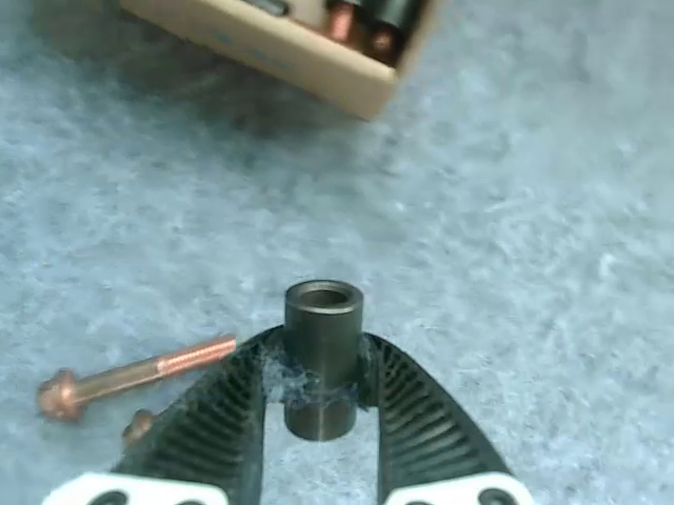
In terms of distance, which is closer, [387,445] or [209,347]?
[387,445]

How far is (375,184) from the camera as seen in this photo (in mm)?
195

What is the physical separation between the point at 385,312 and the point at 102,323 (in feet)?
0.375

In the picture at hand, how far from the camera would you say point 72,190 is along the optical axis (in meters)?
0.189

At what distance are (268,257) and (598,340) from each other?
14.4cm

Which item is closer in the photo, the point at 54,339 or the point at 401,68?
the point at 401,68

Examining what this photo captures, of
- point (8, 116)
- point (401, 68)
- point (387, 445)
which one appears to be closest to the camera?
point (387, 445)

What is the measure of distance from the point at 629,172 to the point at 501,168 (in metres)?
0.054

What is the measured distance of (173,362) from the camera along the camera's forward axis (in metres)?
0.185

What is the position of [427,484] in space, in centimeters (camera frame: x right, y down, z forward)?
(1.3, 3.8, 7.8)

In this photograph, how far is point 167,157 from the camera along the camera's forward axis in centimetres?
19.1

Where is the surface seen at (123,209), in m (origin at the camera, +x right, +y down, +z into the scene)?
(-0.090, -0.017, 0.190)

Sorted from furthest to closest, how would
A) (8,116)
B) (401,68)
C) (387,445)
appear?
1. (8,116)
2. (401,68)
3. (387,445)

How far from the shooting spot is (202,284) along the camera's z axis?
193mm

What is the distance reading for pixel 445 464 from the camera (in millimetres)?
82

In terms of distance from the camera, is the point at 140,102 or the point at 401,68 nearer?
the point at 401,68

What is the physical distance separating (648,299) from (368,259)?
12.1cm

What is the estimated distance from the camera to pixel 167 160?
19.1 centimetres

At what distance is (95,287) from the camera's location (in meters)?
0.191

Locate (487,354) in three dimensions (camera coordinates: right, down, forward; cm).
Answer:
(5.8, 4.3, 20.0)

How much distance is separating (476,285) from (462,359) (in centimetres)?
3.1

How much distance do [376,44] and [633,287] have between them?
14.7 centimetres

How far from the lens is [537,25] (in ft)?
0.643
